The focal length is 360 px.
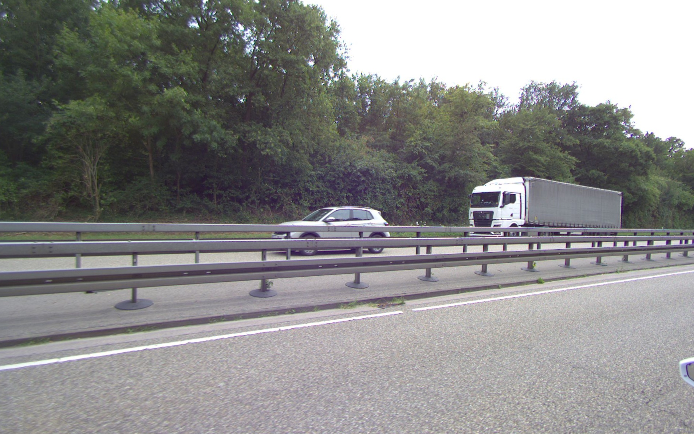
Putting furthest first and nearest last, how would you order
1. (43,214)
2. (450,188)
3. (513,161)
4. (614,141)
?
(614,141)
(513,161)
(450,188)
(43,214)

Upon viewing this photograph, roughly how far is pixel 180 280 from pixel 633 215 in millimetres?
65389

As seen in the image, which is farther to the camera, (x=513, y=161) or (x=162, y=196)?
(x=513, y=161)

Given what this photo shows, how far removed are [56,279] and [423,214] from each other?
28.6 metres

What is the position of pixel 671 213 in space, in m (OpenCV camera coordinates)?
(56.92, -0.63, 62.46)

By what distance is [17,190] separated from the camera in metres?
18.3

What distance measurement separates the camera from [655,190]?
190 ft

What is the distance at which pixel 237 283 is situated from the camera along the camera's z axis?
22.8 feet

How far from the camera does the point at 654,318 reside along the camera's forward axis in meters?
5.69

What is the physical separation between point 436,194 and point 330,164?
10676 mm

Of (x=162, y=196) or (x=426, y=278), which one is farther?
(x=162, y=196)

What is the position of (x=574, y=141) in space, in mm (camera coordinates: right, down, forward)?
(29506, -9422, 46338)

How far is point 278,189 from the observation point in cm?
2510

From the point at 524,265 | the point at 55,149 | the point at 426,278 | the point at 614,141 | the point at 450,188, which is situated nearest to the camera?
the point at 426,278

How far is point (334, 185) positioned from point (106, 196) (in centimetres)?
1452

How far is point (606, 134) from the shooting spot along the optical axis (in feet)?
147

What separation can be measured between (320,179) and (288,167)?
9.82 feet

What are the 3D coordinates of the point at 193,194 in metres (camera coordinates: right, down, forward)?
(-9.43, -1.32, 22.03)

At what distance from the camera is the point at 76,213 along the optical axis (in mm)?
19272

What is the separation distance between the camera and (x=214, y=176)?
22728 mm

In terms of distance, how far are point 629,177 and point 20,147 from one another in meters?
58.6

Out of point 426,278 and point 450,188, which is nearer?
point 426,278

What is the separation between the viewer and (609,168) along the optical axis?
44.6 m
